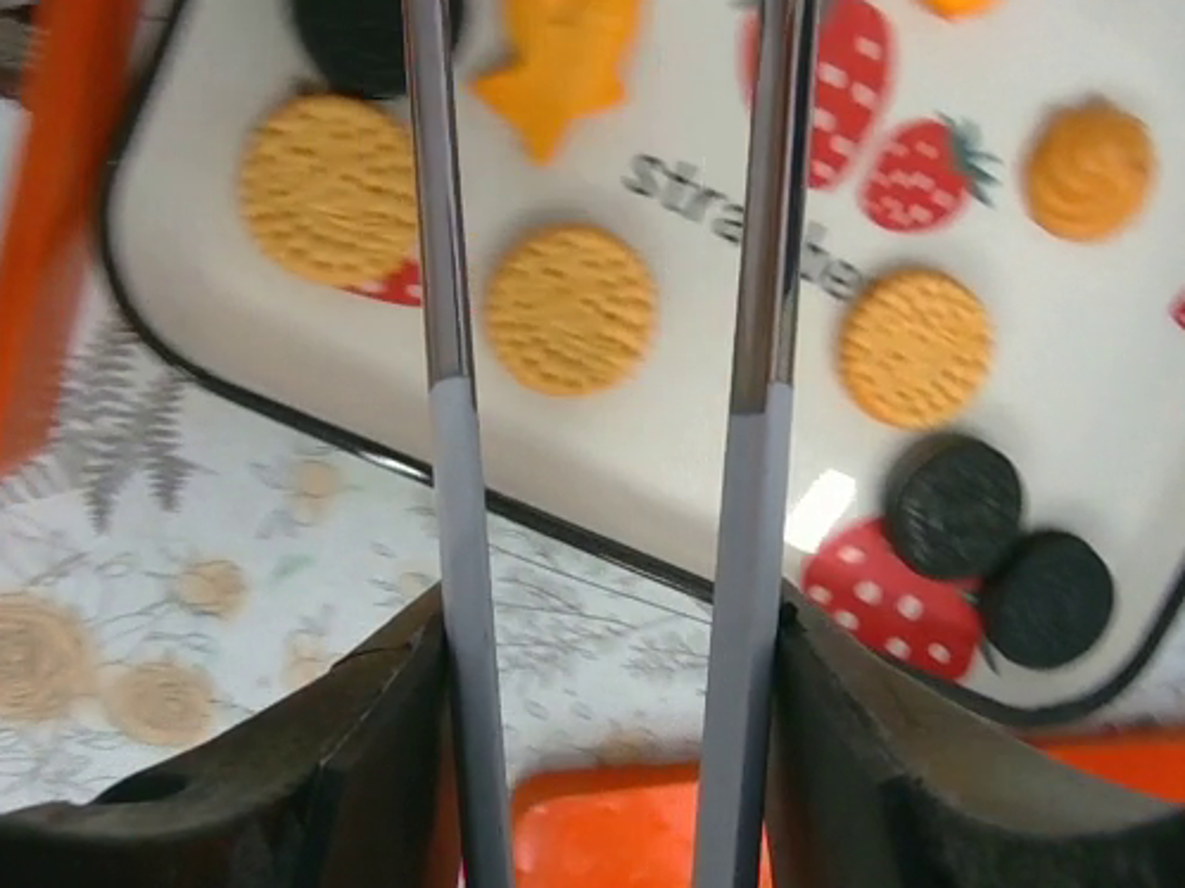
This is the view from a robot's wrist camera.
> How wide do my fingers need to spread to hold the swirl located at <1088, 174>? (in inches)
1.5 inches
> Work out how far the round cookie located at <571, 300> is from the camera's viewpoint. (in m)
0.284 meters
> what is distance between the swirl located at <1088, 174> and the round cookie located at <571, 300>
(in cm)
16.1 centimeters
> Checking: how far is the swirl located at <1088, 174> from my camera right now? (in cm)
30.5 centimeters
